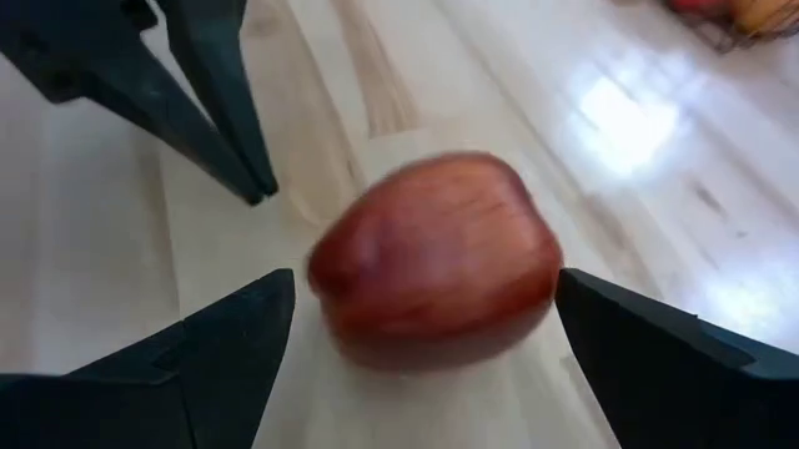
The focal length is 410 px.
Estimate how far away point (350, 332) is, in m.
0.110
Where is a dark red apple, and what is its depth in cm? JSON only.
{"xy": [437, 261], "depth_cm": 10.4}
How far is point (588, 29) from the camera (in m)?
0.287
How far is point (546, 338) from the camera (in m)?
0.164
